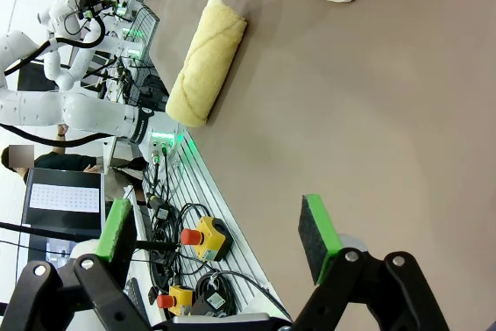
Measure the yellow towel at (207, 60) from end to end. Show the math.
Real size ≈ 21.7 cm
Endpoints: (182, 124), (229, 7)
Size in pixels = sqrt((229 - 182)^2 + (124 - 7)^2) = 126 px
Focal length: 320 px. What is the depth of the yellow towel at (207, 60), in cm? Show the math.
Depth = focal length * real size / size in pixels = 320 * 21.7 / 126 = 55.1 cm
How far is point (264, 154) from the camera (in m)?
0.415
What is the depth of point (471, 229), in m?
0.169
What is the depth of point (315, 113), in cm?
34.6
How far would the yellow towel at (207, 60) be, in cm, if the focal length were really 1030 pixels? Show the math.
Depth = focal length * real size / size in pixels = 1030 * 21.7 / 126 = 177.4 cm
